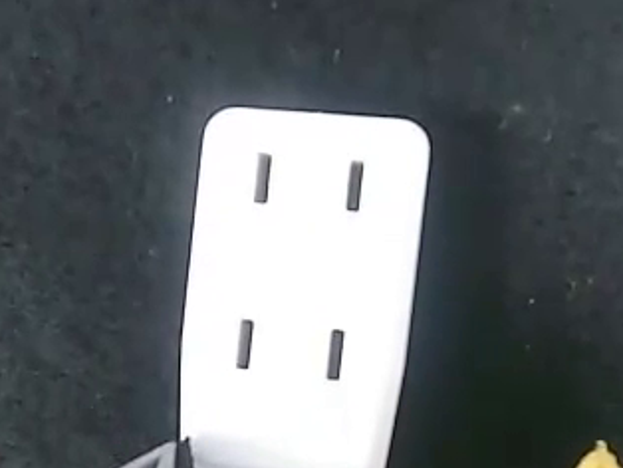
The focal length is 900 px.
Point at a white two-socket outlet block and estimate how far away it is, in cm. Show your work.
Position in the image: (312, 197)
Edge pixels: (184, 309), (407, 332)
Size in the image = √((407 - 184)² + (332 - 309)²) = 224 px
Real size ≈ 3.0 cm
Depth = focal length × real size / size in the image = 900 × 3.0 / 224 = 12.1 cm
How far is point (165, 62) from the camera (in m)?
0.145
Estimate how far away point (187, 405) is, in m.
0.121
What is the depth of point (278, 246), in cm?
11.8
